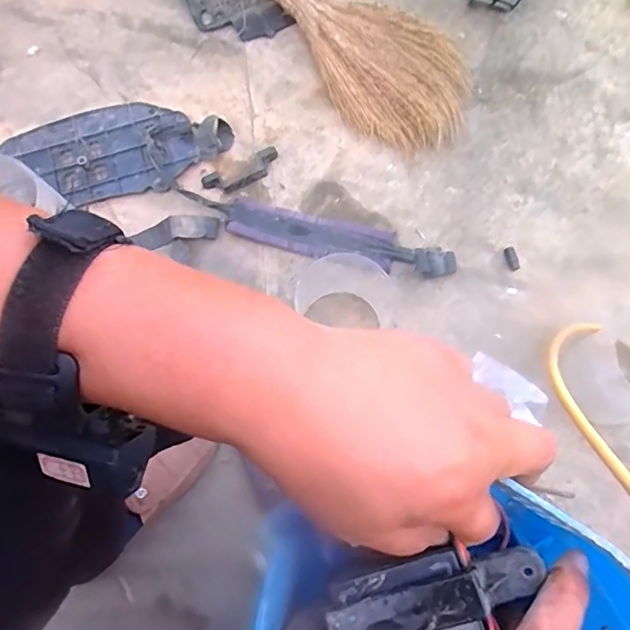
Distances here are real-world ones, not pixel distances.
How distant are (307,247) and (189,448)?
325mm

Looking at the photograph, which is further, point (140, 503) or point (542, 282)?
point (542, 282)

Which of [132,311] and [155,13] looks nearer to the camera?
[132,311]

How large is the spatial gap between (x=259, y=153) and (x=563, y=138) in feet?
1.545

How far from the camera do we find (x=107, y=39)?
0.891 metres

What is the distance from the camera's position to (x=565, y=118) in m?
0.807

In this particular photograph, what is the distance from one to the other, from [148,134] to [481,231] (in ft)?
1.759

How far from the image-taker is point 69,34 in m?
0.886

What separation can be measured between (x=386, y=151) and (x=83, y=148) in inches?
18.99

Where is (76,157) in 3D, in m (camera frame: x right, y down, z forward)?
(-0.379, -0.250, 0.819)

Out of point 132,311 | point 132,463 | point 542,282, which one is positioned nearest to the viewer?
point 132,311

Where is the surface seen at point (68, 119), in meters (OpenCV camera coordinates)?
(-0.402, -0.319, 0.842)

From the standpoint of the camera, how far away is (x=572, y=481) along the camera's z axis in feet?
2.182

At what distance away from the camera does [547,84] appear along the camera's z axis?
825 millimetres

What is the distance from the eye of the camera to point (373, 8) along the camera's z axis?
32.27 inches

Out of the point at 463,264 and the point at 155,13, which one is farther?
the point at 155,13

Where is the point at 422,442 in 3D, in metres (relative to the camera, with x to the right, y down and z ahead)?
(0.042, 0.050, 0.201)

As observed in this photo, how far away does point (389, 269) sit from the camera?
0.754m

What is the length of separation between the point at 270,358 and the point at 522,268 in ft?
2.106

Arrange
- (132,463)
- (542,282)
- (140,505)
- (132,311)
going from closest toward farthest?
(132,311) → (132,463) → (140,505) → (542,282)

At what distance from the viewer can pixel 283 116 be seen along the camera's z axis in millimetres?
833

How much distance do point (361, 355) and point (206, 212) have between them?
609 mm

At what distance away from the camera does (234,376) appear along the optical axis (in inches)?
7.60
